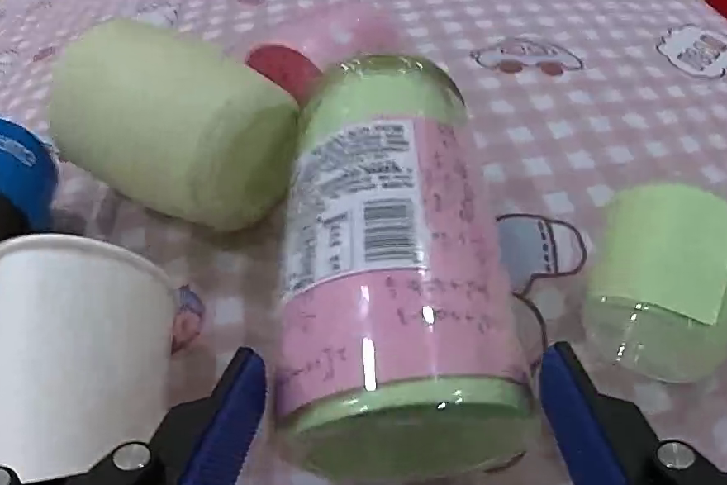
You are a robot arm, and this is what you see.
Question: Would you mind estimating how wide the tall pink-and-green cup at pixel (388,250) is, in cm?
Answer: Roughly 5.8 cm.

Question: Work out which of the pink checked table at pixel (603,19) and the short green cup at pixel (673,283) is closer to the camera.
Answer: The short green cup is in front.

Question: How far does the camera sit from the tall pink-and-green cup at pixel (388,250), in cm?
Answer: The depth is 12.1 cm.

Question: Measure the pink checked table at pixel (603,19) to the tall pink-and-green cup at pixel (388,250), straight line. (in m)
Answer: approx 0.325 m

